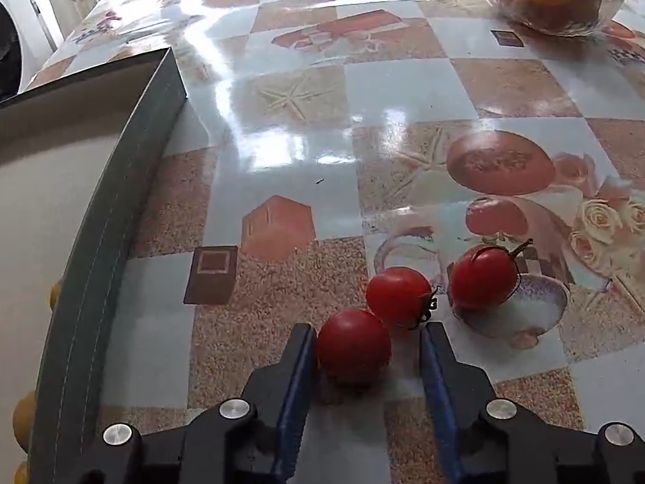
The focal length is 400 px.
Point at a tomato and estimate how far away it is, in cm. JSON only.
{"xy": [399, 296], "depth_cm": 12.1}
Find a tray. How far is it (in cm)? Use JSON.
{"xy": [47, 175], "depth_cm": 18.3}
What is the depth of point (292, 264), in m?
0.15
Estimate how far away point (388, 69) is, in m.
0.22
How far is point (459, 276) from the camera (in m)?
0.13
